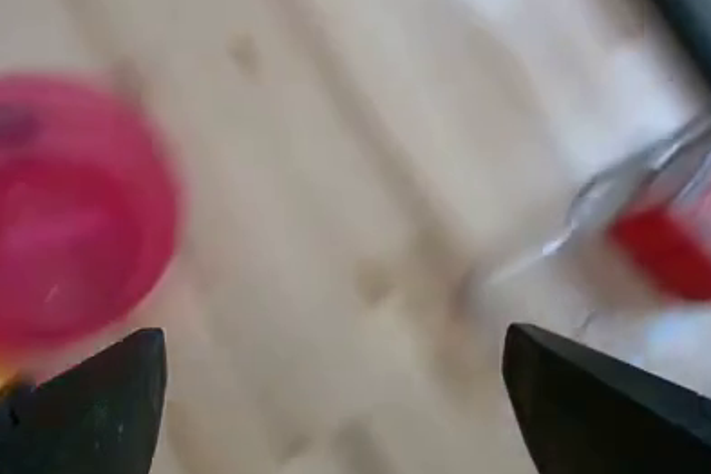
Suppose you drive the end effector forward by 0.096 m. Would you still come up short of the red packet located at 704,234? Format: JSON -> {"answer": true}
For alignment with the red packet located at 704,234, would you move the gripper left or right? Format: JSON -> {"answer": "right"}
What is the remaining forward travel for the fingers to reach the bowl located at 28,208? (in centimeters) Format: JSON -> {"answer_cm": 17.4}
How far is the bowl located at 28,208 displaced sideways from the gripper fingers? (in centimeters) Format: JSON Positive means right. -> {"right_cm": -13.8}
